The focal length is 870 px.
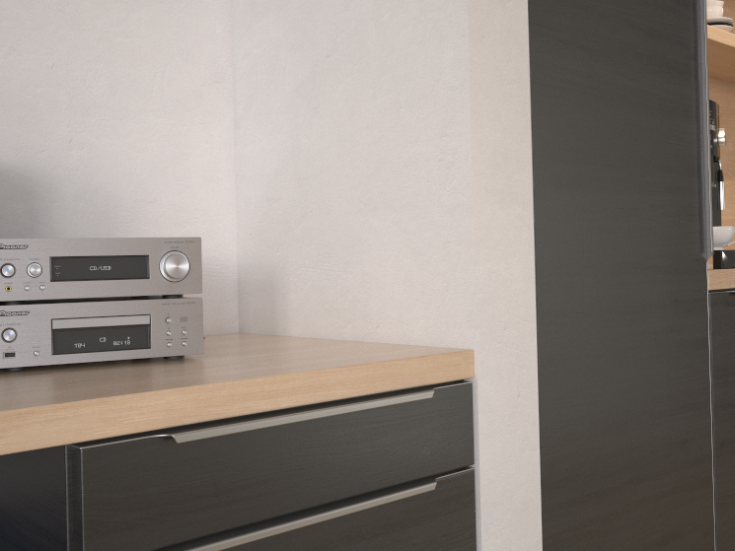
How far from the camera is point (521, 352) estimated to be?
1.38 m

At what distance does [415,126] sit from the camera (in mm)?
1374

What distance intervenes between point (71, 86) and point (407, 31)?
0.59 metres

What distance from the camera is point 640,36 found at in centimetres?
165

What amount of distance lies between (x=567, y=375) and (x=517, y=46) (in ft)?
1.78

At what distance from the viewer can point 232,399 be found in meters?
1.00

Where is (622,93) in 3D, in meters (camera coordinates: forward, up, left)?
(1.60, 0.33, -0.46)

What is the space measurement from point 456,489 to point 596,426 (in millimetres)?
371

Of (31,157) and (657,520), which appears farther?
(657,520)

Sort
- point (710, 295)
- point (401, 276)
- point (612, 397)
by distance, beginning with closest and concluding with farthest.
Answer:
point (401, 276), point (612, 397), point (710, 295)

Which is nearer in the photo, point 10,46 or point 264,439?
point 264,439

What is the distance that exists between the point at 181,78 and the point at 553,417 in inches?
36.0

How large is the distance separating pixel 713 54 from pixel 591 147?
153cm

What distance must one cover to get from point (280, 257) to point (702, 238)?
865 mm

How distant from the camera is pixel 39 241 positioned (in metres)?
1.14

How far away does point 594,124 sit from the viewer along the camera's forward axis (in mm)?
1532

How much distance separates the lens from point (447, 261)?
1335 millimetres

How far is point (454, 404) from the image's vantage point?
1.27 metres

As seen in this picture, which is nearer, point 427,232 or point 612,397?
point 427,232

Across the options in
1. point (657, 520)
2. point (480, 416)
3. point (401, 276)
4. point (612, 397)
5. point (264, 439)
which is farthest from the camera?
point (657, 520)

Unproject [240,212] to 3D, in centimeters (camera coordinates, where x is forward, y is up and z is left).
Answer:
(172, 12, 25)

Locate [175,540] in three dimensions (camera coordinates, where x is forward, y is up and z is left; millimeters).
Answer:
(950, -288, 209)

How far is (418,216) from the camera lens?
1.38 m
